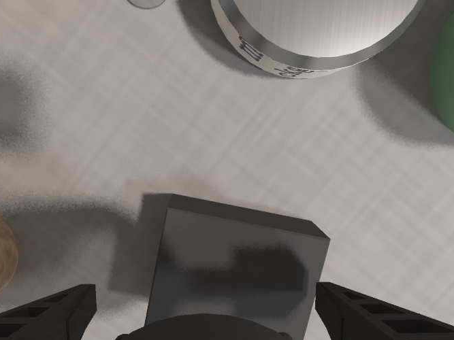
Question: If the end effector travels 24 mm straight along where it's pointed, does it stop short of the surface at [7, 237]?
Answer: Yes.

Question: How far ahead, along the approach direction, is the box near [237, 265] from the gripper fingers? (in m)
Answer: Roughly 0.011 m.

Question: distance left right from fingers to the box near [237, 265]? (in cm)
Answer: 1.3 cm right, roughly.

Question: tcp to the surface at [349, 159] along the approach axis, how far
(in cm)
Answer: About 4.1 cm.

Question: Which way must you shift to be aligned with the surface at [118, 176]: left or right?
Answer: That's left.

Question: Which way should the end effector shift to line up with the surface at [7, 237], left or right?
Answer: left

